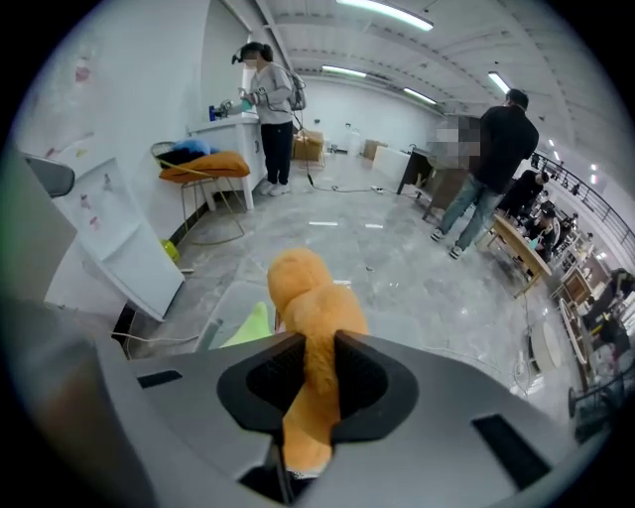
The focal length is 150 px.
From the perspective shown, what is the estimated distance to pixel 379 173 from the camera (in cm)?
333.9

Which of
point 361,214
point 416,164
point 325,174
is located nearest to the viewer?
point 361,214

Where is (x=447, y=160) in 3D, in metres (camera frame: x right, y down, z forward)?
(1.429, -1.098, 1.233)

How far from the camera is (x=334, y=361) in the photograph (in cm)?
9.6

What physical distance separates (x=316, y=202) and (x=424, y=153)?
5.523ft

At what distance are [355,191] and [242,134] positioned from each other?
5.250 feet

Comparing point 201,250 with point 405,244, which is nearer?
point 201,250

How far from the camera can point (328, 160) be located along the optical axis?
3752 mm

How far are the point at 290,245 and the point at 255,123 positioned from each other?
1.250m

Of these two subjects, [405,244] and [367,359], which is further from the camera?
[405,244]

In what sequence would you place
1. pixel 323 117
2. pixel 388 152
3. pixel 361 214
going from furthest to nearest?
pixel 323 117 → pixel 388 152 → pixel 361 214

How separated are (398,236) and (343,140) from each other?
219.67 inches

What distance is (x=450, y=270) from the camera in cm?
110.5

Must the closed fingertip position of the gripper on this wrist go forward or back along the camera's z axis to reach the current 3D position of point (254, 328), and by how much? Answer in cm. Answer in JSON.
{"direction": "forward", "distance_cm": 33.2}

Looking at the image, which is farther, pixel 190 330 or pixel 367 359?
pixel 190 330

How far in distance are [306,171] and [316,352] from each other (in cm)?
305.2

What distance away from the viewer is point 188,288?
714mm

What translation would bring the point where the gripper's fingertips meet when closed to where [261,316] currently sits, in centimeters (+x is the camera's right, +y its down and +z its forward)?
(-19.8, 14.8, 36.4)

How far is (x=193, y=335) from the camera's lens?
0.546 m

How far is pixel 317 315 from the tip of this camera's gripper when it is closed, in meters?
0.010

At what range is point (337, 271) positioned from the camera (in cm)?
94.9

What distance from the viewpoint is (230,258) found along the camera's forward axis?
0.920 m

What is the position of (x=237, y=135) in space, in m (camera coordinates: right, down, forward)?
(-0.671, -0.966, 0.911)

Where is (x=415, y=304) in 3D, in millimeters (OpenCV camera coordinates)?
(580, 295, 830)

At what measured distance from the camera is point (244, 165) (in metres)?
0.799

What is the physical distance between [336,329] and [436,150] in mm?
2583

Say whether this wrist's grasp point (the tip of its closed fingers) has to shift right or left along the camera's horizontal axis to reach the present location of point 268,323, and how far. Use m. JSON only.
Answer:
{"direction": "left", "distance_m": 0.177}
